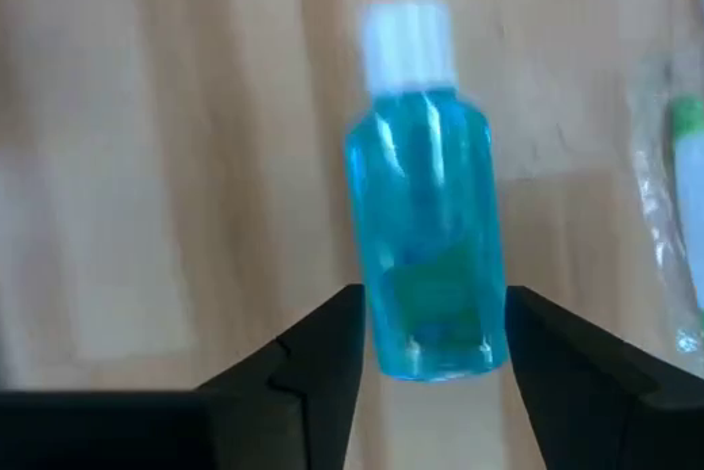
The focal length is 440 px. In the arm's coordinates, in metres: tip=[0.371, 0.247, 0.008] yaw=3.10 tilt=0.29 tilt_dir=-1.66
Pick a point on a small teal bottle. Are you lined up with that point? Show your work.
Small teal bottle: at (424, 240)
Going straight down, the gripper lands at: (436, 302)
Error right in the image ≈ -0.004 m
Error up in the image ≈ 0.017 m
Image right, in the arm's axes = (cos(yaw), sin(yaw)) = (cos(3.10), sin(3.10)) = (-0.999, 0.042)
Image up, in the arm's axes = (-sin(yaw), cos(yaw)) = (-0.042, -0.999)
Move = error right × image right + error up × image up = -0.004 × (-0.999, 0.042) + 0.017 × (-0.042, -0.999) = (0.003, -0.017) m
Target = tip + move = (0.371, 0.247) + (0.003, -0.017) = (0.374, 0.230) m
Length of the move = √(0.003² + (-0.017)²) = 0.017 m
Lined up (within 0.02 m)? 0.017 < 0.02, so yes
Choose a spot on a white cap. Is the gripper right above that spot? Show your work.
White cap: at (408, 44)
Going straight down, the gripper lands at: (436, 302)
Error right in the image ≈ -0.008 m
Error up in the image ≈ 0.061 m
Image right, in the arm's axes = (cos(yaw), sin(yaw)) = (cos(3.10), sin(3.10)) = (-0.999, 0.042)
Image up, in the arm's axes = (-sin(yaw), cos(yaw)) = (-0.042, -0.999)
Move = error right × image right + error up × image up = -0.008 × (-0.999, 0.042) + 0.061 × (-0.042, -0.999) = (0.005, -0.061) m
Target = tip + move = (0.371, 0.247) + (0.005, -0.061) = (0.376, 0.186) m
Length of the move = √(0.005² + (-0.061)²) = 0.061 m
Lined up (within 0.02 m)? 0.061 ≥ 0.02, so no
